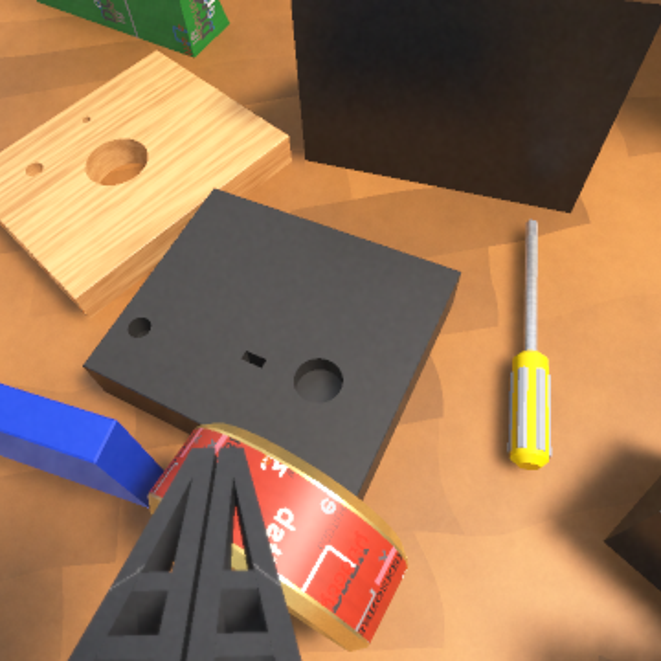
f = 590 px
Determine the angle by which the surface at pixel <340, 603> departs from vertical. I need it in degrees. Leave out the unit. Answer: 42
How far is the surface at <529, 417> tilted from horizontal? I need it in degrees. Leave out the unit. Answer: 11
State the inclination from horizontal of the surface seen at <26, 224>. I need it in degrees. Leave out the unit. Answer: 0
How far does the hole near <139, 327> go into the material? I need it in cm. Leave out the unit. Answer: 1.1
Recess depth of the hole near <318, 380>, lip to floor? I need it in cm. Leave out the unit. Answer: 1.1
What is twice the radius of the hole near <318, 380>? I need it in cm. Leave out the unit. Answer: 2.0
